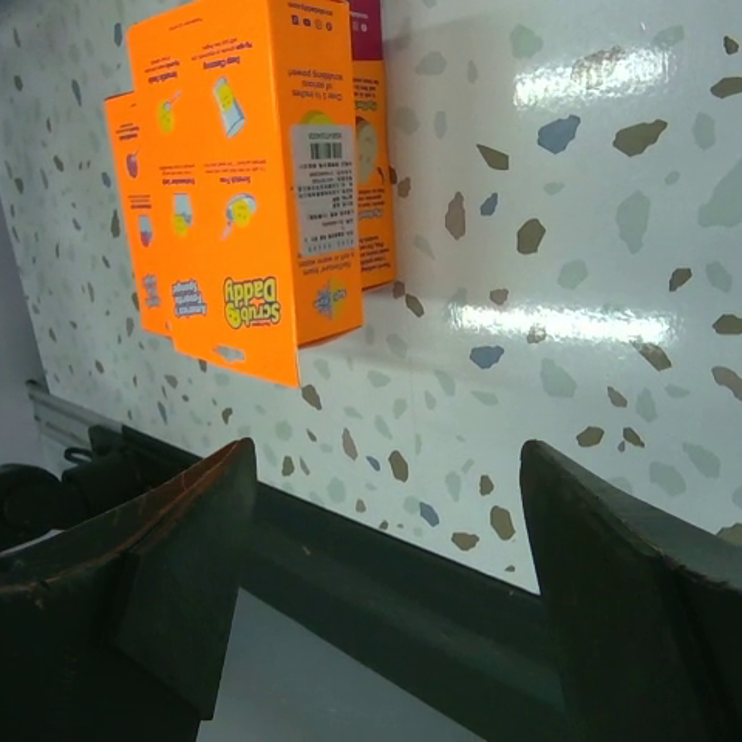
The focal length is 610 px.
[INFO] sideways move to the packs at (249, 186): left by 5.6 cm
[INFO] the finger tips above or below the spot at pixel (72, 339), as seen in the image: below
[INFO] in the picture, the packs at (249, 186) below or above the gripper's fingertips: above
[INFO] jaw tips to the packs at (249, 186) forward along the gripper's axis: 13.1 cm
